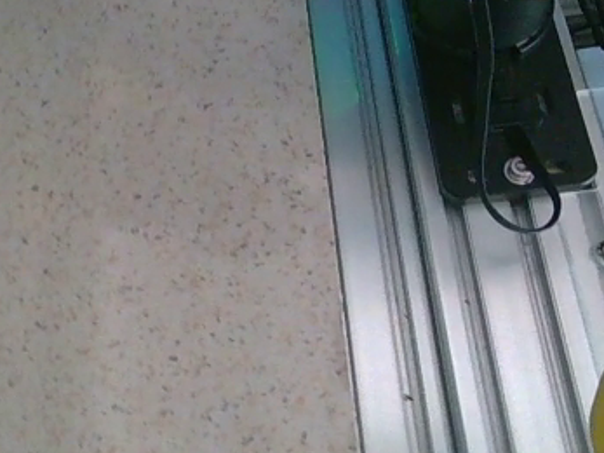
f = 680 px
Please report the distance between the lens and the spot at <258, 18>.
About 14 inches

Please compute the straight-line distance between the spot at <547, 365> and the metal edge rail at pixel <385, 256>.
About 3 inches

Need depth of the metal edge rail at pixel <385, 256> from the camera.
About 13 inches

